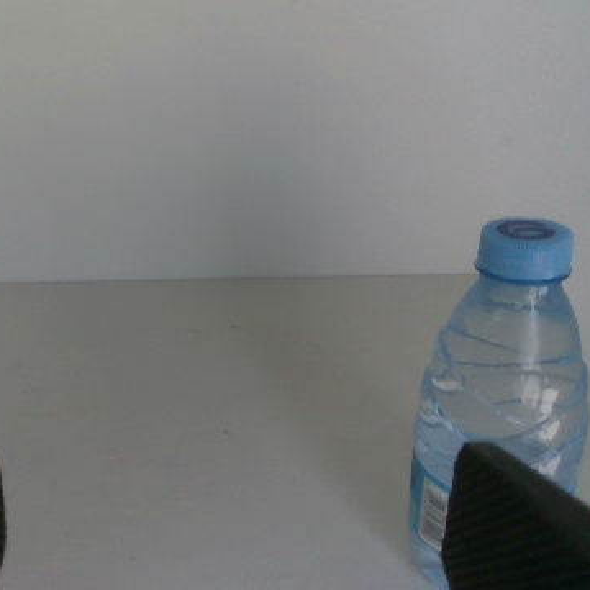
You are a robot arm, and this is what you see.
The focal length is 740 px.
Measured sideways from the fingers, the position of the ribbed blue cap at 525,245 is 0.106 m to the right.
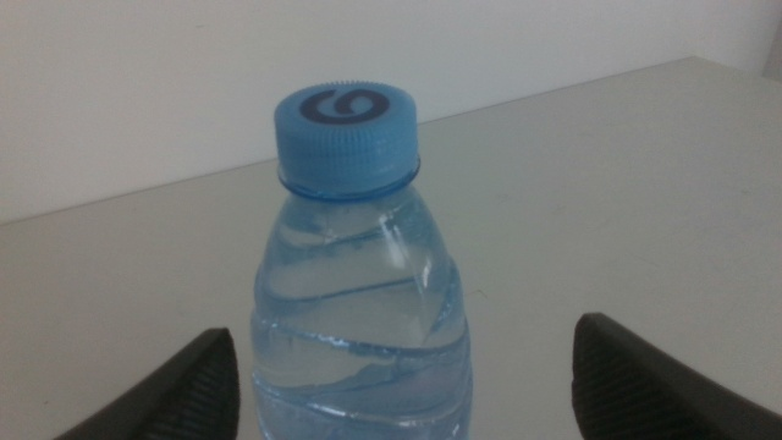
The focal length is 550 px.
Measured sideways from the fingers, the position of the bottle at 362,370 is 0.018 m to the left.
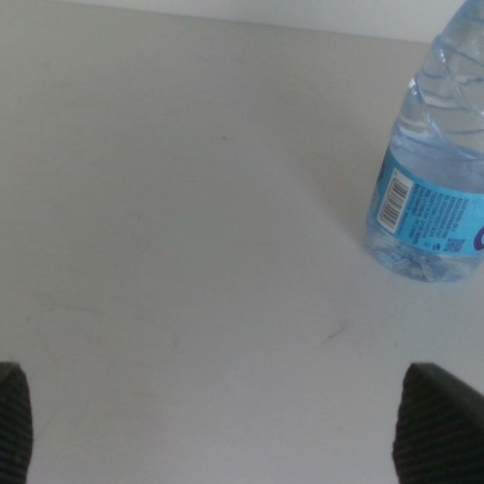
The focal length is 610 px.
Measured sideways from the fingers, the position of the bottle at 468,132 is 0.116 m to the right.
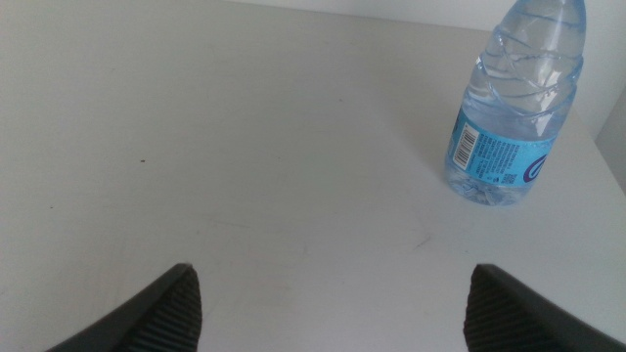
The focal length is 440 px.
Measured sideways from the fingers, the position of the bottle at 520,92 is 0.116 m to the right.
